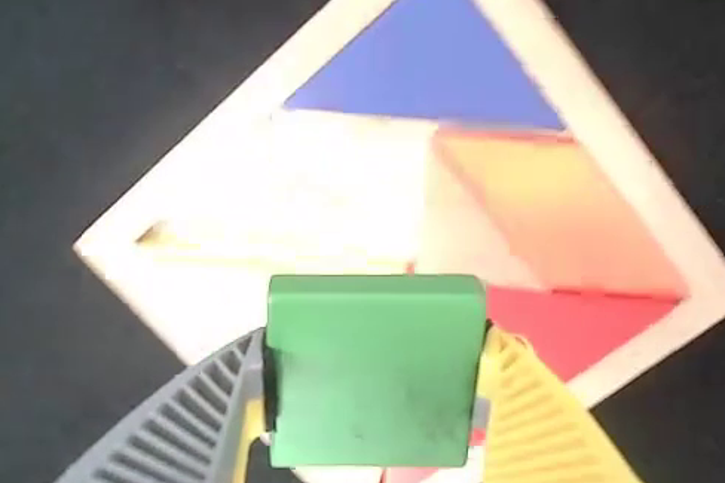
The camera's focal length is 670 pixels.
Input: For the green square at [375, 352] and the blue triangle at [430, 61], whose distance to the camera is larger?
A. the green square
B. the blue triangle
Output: B
